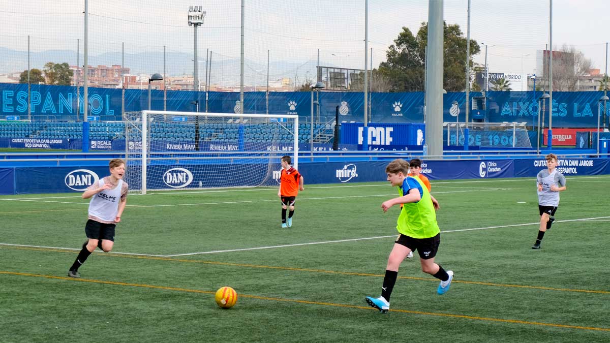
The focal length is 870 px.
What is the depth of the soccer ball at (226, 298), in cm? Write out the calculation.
Opposite edges: (214, 297), (237, 297)
Actual span ≈ 23.8 cm
Span in the image = 237 − 214 = 23 px
Depth = focal length × actual span / span in the image = 870 × 23.8 / 23 = 900.3 cm
